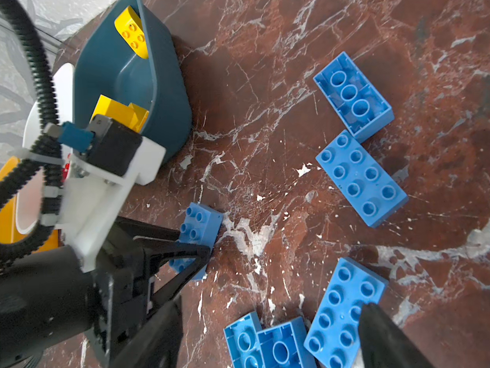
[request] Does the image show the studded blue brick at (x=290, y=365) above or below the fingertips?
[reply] The studded blue brick at (x=290, y=365) appears below the fingertips in the image.
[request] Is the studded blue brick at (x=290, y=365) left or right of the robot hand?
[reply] The studded blue brick at (x=290, y=365)? right.
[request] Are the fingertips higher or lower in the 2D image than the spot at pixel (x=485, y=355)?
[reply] The fingertips are higher in the 2D image.
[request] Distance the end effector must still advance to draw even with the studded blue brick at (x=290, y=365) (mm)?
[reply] Approx. 44 mm.
